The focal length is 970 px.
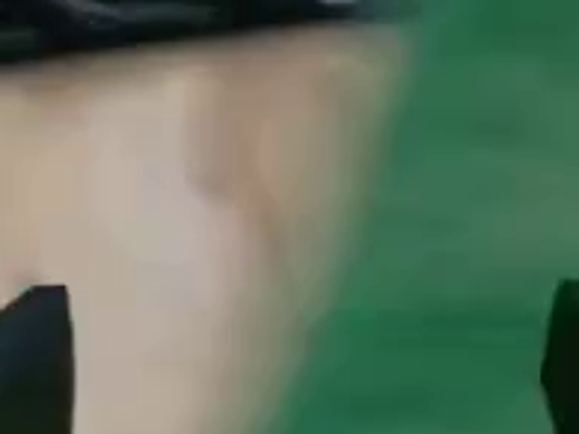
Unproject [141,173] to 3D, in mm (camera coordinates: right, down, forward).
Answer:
(-89, -26, 569)

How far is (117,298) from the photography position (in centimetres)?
49.5

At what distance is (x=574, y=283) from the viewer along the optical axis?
0.107 metres

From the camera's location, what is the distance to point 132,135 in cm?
59.8

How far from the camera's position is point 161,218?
54.2 centimetres

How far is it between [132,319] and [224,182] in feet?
0.378

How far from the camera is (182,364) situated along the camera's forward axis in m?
0.464

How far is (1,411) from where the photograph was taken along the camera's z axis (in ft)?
0.252

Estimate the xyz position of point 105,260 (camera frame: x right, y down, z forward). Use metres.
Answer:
(-0.100, 0.023, 0.515)

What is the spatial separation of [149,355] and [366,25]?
33.2 cm

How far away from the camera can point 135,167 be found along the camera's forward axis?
573 mm

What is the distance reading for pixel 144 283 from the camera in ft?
1.655

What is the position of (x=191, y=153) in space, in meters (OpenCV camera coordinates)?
(-0.061, -0.039, 0.584)

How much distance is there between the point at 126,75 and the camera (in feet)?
2.118
